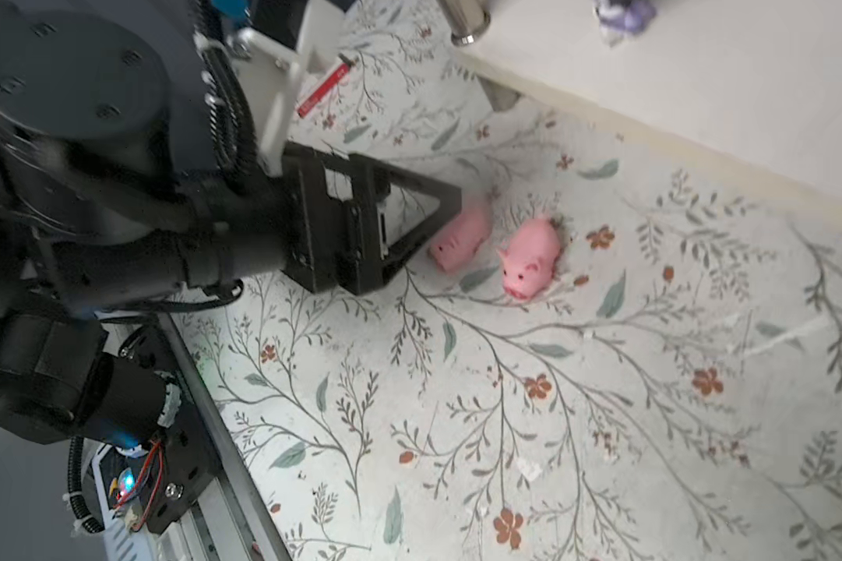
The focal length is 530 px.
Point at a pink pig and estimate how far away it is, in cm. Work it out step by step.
Location: (533, 248)
Endpoints: (504, 285), (556, 232)
Apparent size = √((556 - 504)² + (285 - 232)²) = 74 px
Physical size ≈ 4.4 cm
Depth = focal length × physical size / apparent size = 530 × 4.4 / 74 = 31.5 cm
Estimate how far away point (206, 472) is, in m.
0.392
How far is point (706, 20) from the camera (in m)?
0.272
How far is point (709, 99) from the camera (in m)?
0.251
